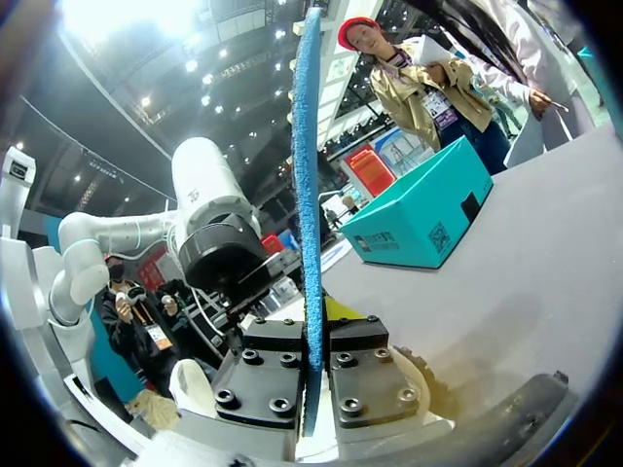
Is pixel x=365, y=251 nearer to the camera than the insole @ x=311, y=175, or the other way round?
insole @ x=311, y=175
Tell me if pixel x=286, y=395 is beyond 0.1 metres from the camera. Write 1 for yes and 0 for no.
0
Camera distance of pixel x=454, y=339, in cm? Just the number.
15.8
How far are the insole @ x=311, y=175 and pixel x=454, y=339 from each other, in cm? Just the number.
22.2
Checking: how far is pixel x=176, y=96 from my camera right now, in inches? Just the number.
146.7
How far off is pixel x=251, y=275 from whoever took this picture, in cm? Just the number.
20.3
